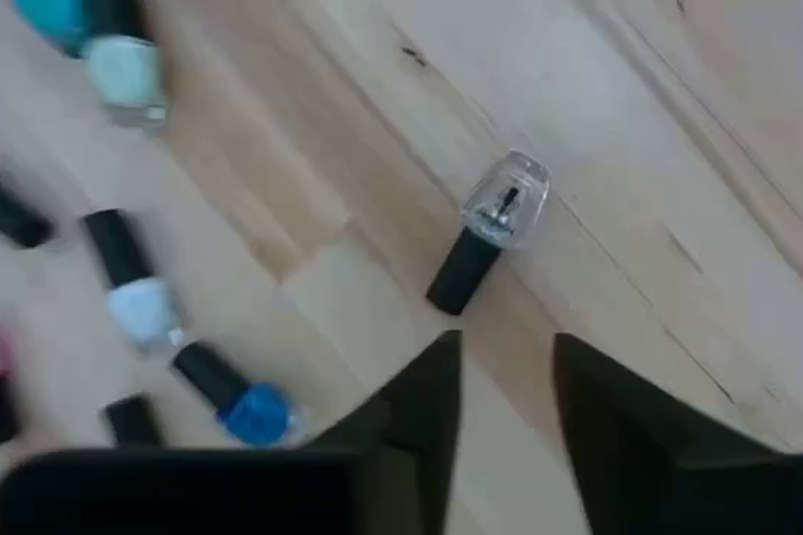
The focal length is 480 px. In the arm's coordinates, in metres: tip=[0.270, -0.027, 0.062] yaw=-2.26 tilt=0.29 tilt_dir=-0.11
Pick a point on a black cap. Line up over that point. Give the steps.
Black cap: at (127, 266)
Going straight down, the gripper lands at: (522, 293)
Offset right in the picture: about -0.162 m
Offset up in the picture: about 0.009 m
Picture right, in the arm's axes = (cos(yaw), sin(yaw)) = (cos(-2.26), sin(-2.26)) = (-0.636, -0.772)
Picture up, in the arm's axes = (-sin(yaw), cos(yaw)) = (0.772, -0.636)
Move = offset right * picture right + offset up * picture up = -0.162 * (-0.636, -0.772) + 0.009 * (0.772, -0.636) = (0.110, 0.119) m
Target = tip + move = (0.270, -0.027) + (0.110, 0.119) = (0.380, 0.092) m
Length of the move = sqrt(0.110^2 + 0.119^2) = 0.162 m
Already lined up (within 0.02 m)? 0.162 >= 0.02, so no
